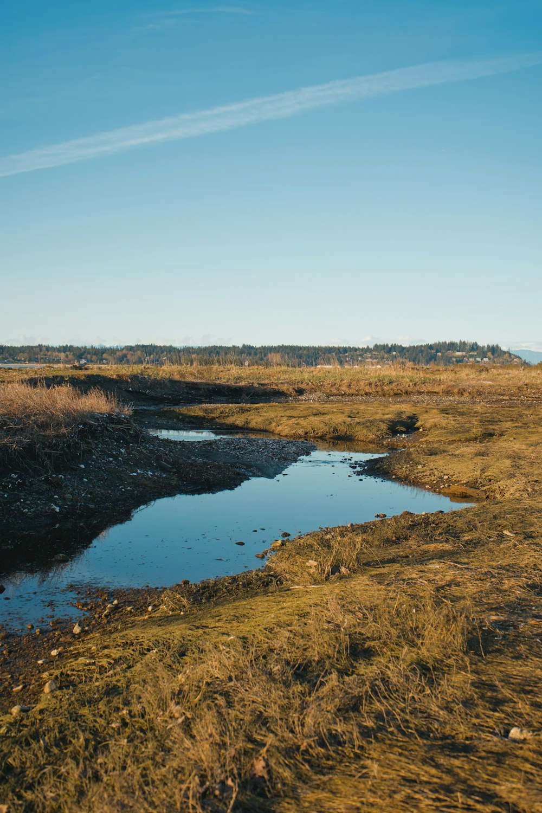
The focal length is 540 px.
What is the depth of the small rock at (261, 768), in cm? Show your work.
Edges: (261, 756), (263, 777)
Real span ≈ 12.5 cm
Span in pixels = √((263 - 261)² + (777 - 756)²) = 21 px
Distance from the camera = focal length × real span / span in pixels = 540 × 12.5 / 21 = 321.4 cm
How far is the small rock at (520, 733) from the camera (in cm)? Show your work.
Edges: (509, 731), (532, 737)
Real span ≈ 14.7 cm
Span in pixels = √((532 - 509)² + (737 - 731)²) = 24 px
Distance from the camera = focal length × real span / span in pixels = 540 × 14.7 / 24 = 330.8 cm
